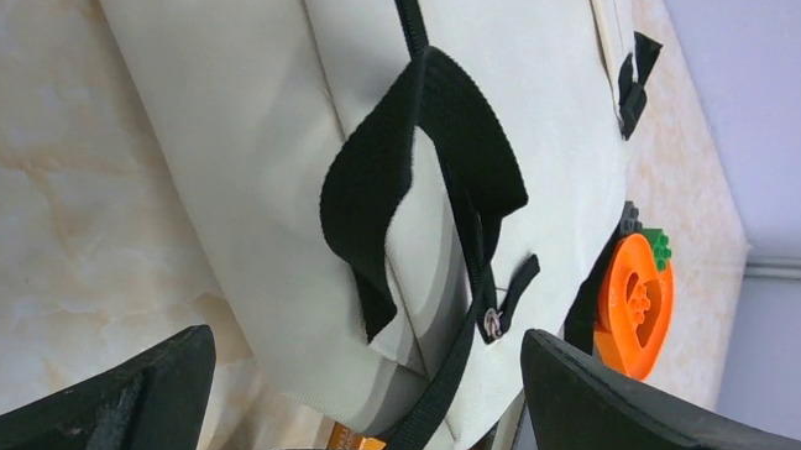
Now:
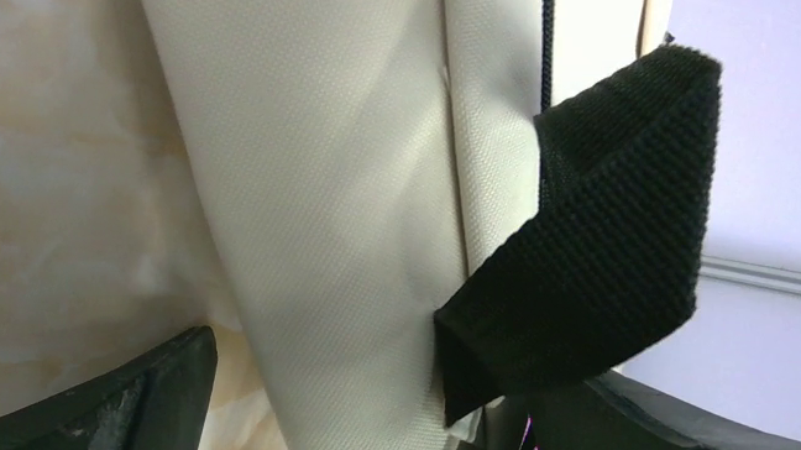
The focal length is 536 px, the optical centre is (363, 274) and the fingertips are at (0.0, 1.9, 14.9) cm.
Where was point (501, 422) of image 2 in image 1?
[436, 349]
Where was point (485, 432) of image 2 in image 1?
[422, 362]
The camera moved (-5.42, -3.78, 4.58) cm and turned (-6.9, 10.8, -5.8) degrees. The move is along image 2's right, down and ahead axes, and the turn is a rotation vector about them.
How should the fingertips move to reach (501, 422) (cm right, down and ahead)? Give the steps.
Same point in image 1: (436, 349)
Lens distortion: small
Corrected for the turn = (436, 349) rotated by (6.9, -10.8, 5.8) degrees = (330, 285)
Parallax in x = 330 - 501 = -171 px
Pixels from centre = 330 - 363 = -33 px
Depth = (focal length · move right - pixels from centre · move ahead) / parallax = (536 · (-5.42) - (-33) · 4.58) / (-171) = (-2905.12 - (-151.14)) / (-171) = -2753.98 / (-171) = 16.1 cm
Right of the camera = (x - centre x) · depth / focal length = (501 - 363) · 16.1 / 536 = 4.1 cm
Down from the camera = (y - centre y) · depth / focal length = (422 - 274) · 16.1 / 536 = 4.4 cm
From the fingertips = (right, down, depth) - fingertips = (4.1, 4.4, 16.1) - (0.0, 1.9, 14.9) = (4.1, 2.5, 1.2) cm
Between the fingers? no
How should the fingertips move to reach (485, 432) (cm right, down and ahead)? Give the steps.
Same point in image 1: (422, 362)
Lens distortion: small
Corrected for the turn = (422, 362) rotated by (6.9, -10.8, 5.8) degrees = (315, 297)
Parallax in x = 315 - 485 = -170 px
Pixels from centre = 315 - 363 = -48 px
Depth = (focal length · move right - pixels from centre · move ahead) / parallax = (536 · (-5.42) - (-48) · 4.58) / (-170) = (-2905.12 - (-219.84)) / (-170) = -2685.28 / (-170) = 15.8 cm
Right of the camera = (x - centre x) · depth / focal length = (485 - 363) · 15.8 / 536 = 3.6 cm
Down from the camera = (y - centre y) · depth / focal length = (432 - 274) · 15.8 / 536 = 4.7 cm
From the fingertips = (right, down, depth) - fingertips = (3.6, 4.7, 15.8) - (0.0, 1.9, 14.9) = (3.6, 2.8, 0.9) cm
Between the fingers? no
